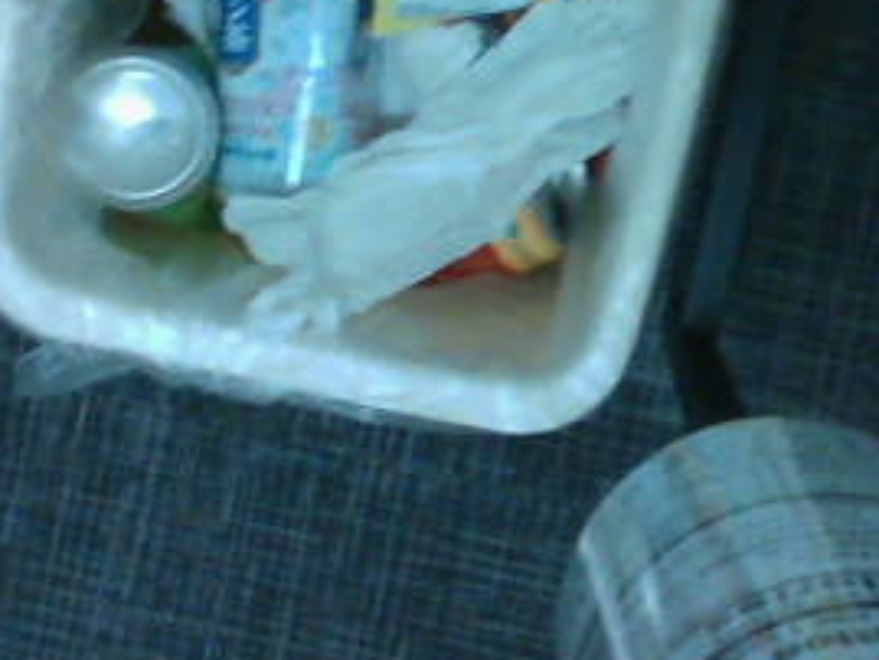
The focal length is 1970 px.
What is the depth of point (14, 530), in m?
1.020
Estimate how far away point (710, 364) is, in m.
0.894
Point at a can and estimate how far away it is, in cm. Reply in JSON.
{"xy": [142, 109], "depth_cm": 64.9}
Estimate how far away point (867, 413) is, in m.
1.024
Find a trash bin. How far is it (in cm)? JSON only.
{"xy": [485, 354], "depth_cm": 63.2}
